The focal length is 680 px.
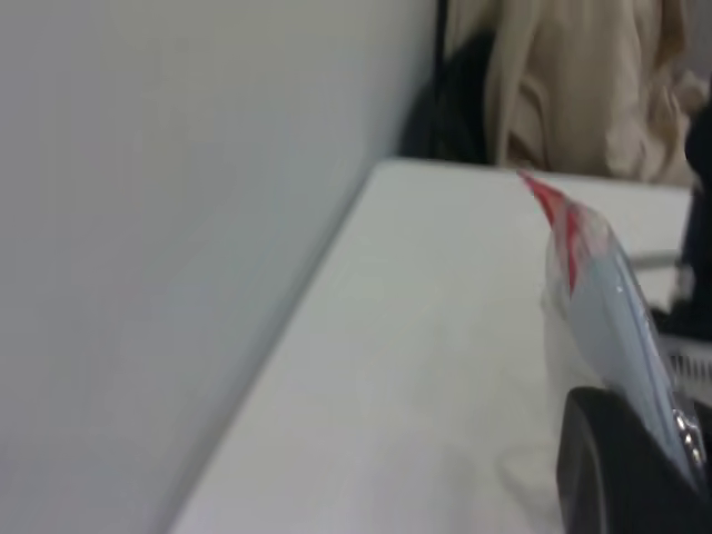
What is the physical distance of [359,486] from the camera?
393mm

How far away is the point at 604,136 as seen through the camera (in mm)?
798

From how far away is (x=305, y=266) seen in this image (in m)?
0.546

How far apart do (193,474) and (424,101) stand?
612 mm

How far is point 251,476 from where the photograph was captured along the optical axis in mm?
398

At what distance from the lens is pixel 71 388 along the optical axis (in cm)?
28.9

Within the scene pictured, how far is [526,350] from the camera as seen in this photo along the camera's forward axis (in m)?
0.482

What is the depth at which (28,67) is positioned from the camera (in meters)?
0.239

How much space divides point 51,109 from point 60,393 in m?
0.114

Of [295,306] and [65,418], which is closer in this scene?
[65,418]

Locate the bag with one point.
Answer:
[556, 206]

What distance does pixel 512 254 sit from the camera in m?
0.579

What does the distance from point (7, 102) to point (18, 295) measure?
0.069m

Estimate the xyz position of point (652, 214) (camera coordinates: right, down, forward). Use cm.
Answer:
(26.8, -5.7, 63.7)

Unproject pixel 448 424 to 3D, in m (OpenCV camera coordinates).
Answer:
(0.054, 0.094, 0.430)

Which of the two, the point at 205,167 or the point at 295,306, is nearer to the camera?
the point at 205,167

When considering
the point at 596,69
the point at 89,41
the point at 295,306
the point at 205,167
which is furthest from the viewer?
the point at 596,69

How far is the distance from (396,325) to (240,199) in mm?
159
